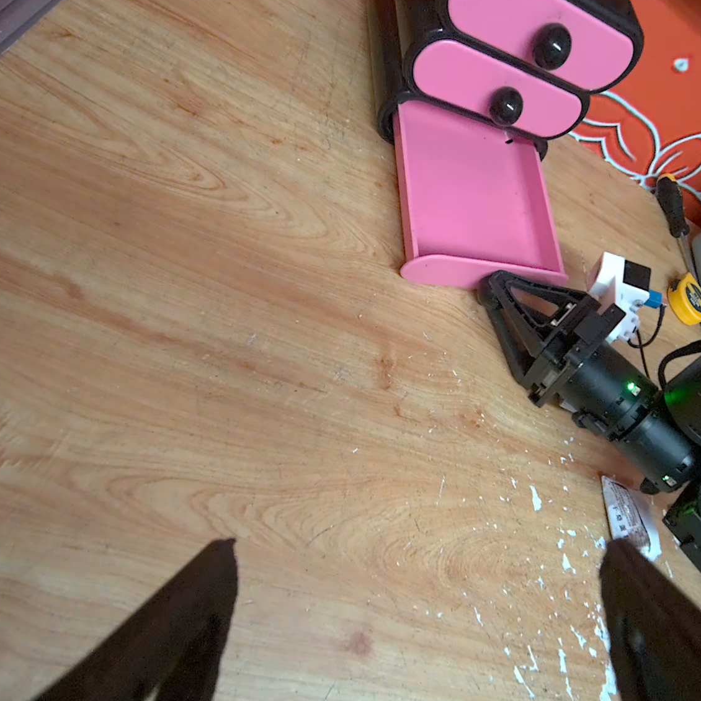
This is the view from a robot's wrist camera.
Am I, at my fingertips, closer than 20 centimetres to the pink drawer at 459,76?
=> No.
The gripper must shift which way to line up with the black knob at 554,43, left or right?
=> Right.
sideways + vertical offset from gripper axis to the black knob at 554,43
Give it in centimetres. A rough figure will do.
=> 11 centimetres right and 12 centimetres up.
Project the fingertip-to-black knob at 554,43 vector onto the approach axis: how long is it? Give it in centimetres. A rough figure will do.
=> 33 centimetres.
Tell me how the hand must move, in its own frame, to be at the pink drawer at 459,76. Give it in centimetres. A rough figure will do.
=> 4 centimetres right, 10 centimetres up and 35 centimetres forward.
